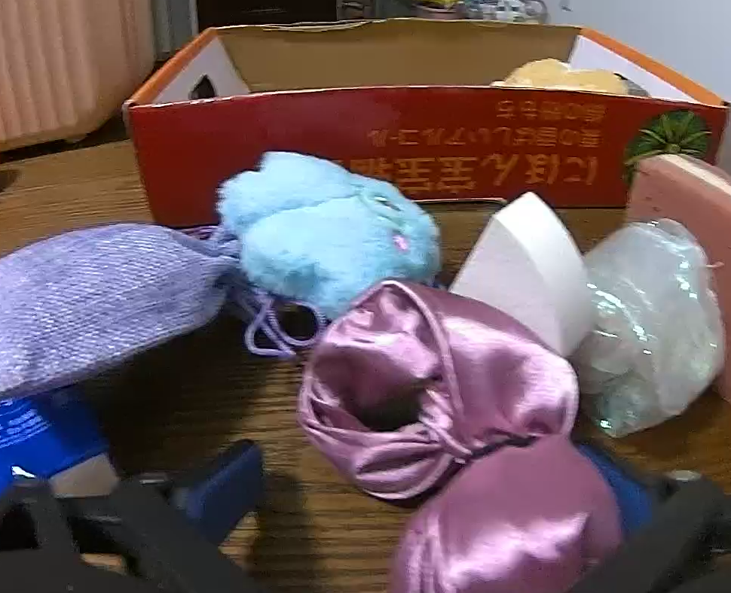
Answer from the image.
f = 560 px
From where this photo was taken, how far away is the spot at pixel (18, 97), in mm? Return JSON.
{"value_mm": 375}
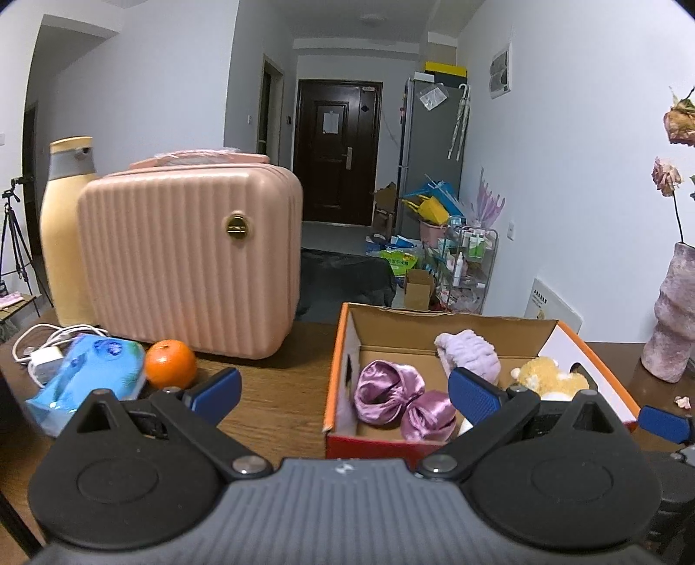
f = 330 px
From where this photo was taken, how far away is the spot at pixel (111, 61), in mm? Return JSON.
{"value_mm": 1909}
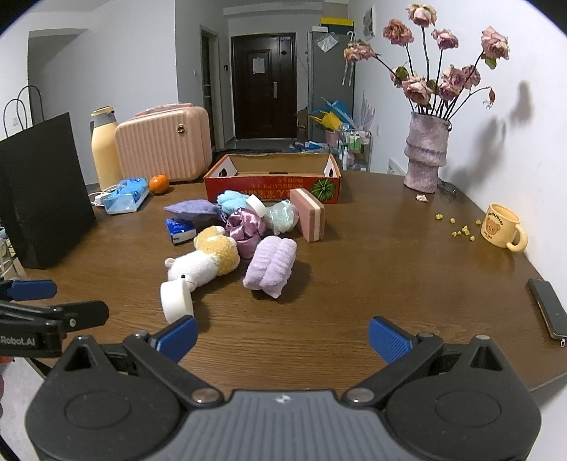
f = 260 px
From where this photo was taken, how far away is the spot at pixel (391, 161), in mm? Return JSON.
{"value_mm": 1569}
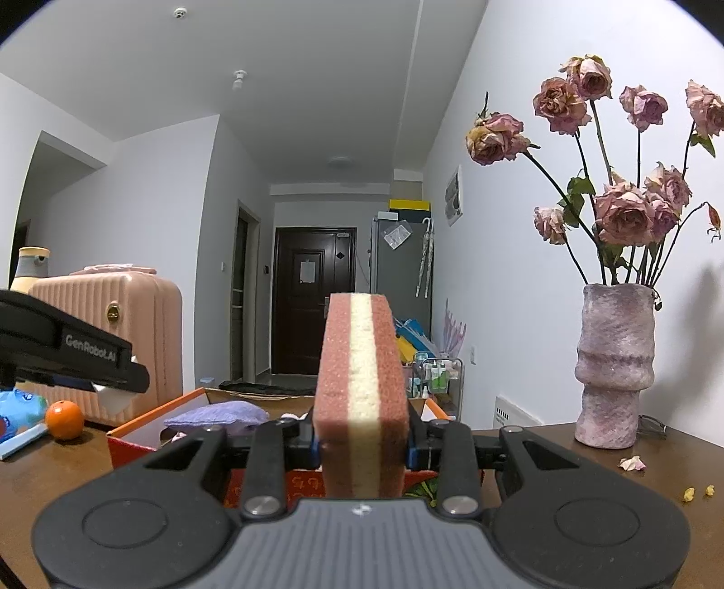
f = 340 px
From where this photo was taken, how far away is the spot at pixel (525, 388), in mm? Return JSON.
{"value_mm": 1150}
